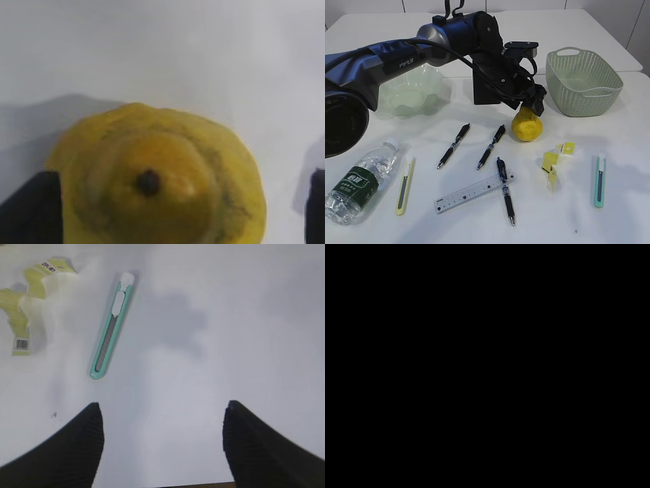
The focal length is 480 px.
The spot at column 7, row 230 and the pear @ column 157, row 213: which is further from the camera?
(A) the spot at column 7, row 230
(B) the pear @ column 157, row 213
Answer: B
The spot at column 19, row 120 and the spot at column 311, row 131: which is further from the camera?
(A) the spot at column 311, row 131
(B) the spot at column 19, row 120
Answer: A
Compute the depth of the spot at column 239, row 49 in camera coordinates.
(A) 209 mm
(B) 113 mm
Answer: A
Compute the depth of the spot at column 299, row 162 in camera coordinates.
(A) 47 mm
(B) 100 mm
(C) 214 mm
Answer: C
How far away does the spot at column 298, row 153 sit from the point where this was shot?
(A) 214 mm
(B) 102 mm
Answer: A
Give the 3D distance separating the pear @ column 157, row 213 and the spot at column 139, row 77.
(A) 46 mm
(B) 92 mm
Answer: B
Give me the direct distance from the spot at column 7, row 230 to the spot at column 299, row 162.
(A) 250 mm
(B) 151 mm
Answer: B
